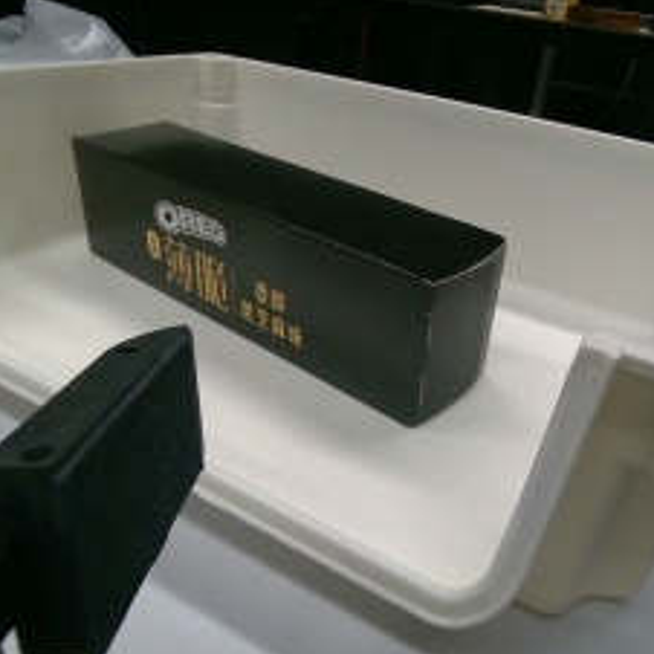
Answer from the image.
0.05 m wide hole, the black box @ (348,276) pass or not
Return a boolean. False
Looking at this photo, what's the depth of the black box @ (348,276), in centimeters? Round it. 20 cm from the camera.
